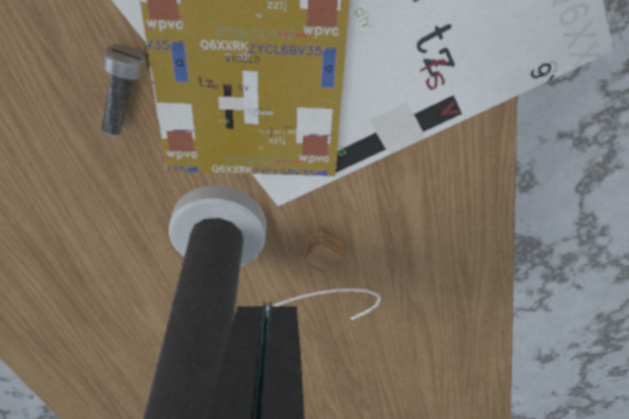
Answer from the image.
With a tolerance of 2cm, is the gripper pointed at the book located at <245, 29>? Return JSON.

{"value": false}

How much more must the gripper move forward for its fingers to be level with the book located at <245, 29>? (in centimetres) Return JSON.

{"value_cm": 30.1}

how far to the bolt located at <122, 71> from the fingertips
(in centimetres) Return JSON.

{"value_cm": 31.3}

How much farther forward along the gripper's pointing direction is the surface at <358, 193> than the fingertips? (in centimetres) Return JSON.

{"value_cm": 32.2}

Where does the surface at <358, 193> sit, left or right, with respect to the gripper? Return JSON.

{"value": "right"}

